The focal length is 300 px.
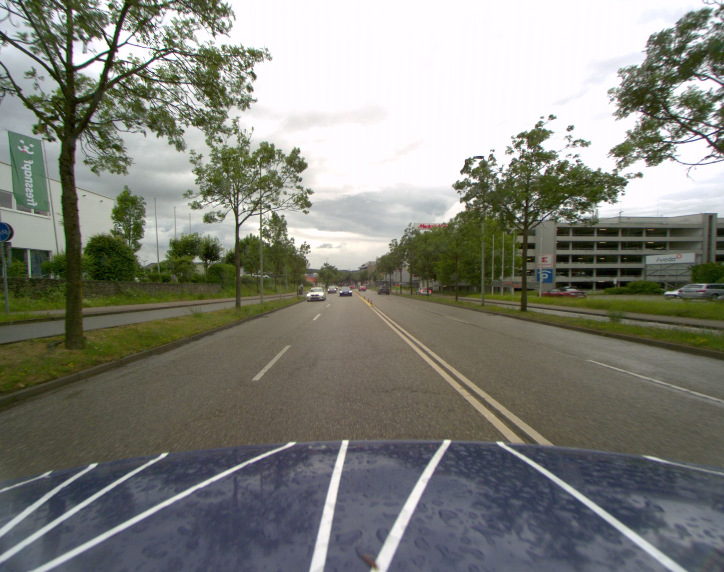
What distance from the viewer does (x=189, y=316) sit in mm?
11881

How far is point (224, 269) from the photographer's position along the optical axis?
3480 centimetres

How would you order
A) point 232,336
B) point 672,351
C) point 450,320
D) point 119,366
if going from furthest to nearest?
point 450,320
point 232,336
point 672,351
point 119,366

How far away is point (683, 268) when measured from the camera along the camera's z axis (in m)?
49.8

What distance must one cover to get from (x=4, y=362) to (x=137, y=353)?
225 cm

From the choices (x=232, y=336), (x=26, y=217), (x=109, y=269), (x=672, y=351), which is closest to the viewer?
(x=672, y=351)

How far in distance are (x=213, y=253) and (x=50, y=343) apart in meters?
30.8

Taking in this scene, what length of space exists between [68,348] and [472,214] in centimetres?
1809

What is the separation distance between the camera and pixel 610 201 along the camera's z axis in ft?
50.8

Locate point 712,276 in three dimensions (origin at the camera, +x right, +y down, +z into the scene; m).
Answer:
(44.00, -1.19, 40.69)

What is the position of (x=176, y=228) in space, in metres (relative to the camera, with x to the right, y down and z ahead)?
(-19.94, -6.13, 31.09)

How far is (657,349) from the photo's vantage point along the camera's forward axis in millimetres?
8384

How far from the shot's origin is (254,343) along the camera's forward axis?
9.03m

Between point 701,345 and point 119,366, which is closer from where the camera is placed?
point 119,366

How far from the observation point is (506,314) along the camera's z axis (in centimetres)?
1681

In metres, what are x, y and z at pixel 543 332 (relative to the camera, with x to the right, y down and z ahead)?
(6.72, 1.73, 11.65)

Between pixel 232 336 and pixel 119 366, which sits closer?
pixel 119 366

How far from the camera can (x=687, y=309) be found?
16.5m

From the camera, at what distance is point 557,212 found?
1582cm

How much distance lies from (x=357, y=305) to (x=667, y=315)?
18.3 meters

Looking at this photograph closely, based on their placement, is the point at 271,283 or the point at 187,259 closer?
the point at 187,259

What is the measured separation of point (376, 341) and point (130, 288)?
751 inches

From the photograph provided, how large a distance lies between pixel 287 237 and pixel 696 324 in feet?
83.7
